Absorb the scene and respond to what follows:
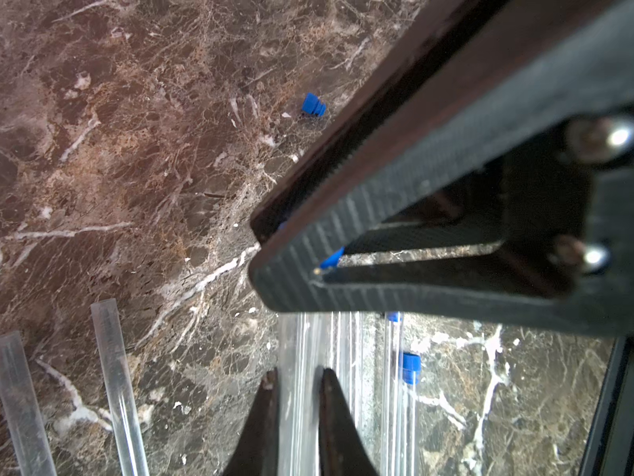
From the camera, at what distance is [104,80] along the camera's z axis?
208 mm

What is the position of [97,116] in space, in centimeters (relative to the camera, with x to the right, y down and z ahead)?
(-18.3, -9.4, 20.3)

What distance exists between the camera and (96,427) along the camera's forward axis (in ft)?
0.56

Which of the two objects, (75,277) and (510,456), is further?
(510,456)

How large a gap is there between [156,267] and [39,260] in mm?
82

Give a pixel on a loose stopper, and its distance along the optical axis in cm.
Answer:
(313, 104), 24.2 cm

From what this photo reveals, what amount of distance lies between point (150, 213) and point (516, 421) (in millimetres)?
350

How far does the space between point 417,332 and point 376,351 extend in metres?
0.04

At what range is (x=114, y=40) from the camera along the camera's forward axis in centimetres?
21.6

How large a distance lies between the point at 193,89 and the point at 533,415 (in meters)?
0.40

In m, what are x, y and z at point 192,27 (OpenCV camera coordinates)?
(-0.117, -0.184, 0.235)

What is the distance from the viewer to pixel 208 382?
0.19 metres

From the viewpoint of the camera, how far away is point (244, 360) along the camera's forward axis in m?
0.20

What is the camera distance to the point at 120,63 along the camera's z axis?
214 mm

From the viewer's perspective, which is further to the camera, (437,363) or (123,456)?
(437,363)

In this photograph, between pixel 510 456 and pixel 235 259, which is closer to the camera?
pixel 235 259

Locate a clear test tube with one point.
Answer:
(295,411)

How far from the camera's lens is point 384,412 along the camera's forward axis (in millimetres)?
222

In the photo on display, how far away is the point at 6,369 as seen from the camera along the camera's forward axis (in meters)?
0.16
